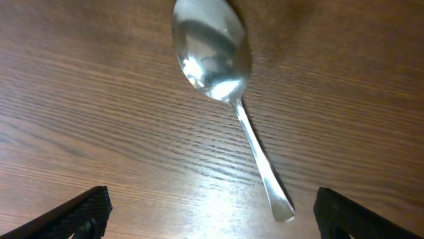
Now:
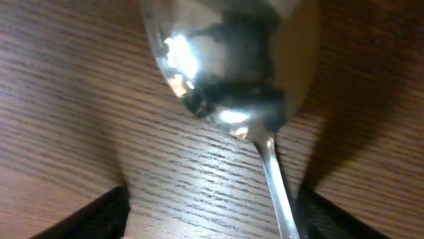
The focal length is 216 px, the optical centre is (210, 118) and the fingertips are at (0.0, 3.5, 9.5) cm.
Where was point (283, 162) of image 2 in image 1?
[253, 121]
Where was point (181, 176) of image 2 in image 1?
[195, 138]
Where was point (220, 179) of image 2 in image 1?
[218, 138]
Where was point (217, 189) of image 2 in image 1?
[217, 145]
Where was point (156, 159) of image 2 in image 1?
[180, 127]
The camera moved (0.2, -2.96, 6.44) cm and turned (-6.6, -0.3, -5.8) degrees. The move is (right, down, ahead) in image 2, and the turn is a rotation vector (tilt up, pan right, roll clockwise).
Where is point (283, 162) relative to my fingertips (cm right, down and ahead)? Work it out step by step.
Same point in image 1: (253, 121)
Lens distortion: small
Corrected for the turn = (253, 121) rotated by (6.6, 0.3, 5.8) degrees = (255, 101)
Shift in y = 101 - 162 = -61 px
Pixels from centre = 101 - 118 = -17 px
Depth = (focal length * move down - pixels from centre * move ahead) / shift = (216 * (-2.96) - (-17) * 6.44) / (-61) = (-639.36 - (-109.48)) / (-61) = -529.88 / (-61) = 8.7 cm
Right of the camera = (x - centre x) * depth / focal length = (283 - 210) * 8.7 / 216 = 2.9 cm
Down from the camera = (y - centre y) * depth / focal length = (162 - 118) * 8.7 / 216 = 1.8 cm
Offset = (right, down, depth) - fingertips = (2.9, 1.8, 8.7) - (0.0, 3.5, 9.5) = (2.9, -1.7, -0.8) cm
Would the fingertips close on that exact spot? no
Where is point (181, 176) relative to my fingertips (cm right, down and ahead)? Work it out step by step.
Same point in image 1: (195, 138)
Lens distortion: small
Corrected for the turn = (195, 138) rotated by (6.6, 0.3, 5.8) degrees = (196, 112)
Shift in y = 112 - 176 = -64 px
Pixels from centre = 112 - 118 = -6 px
Depth = (focal length * move down - pixels from centre * move ahead) / shift = (216 * (-2.96) - (-6) * 6.44) / (-64) = (-639.36 - (-38.64)) / (-64) = -600.72 / (-64) = 9.4 cm
Right of the camera = (x - centre x) * depth / focal length = (181 - 210) * 9.4 / 216 = -1.3 cm
Down from the camera = (y - centre y) * depth / focal length = (176 - 118) * 9.4 / 216 = 2.5 cm
Offset = (right, down, depth) - fingertips = (-1.3, 2.5, 9.4) - (0.0, 3.5, 9.5) = (-1.3, -1.0, -0.1) cm
Would the fingertips close on that exact spot? yes
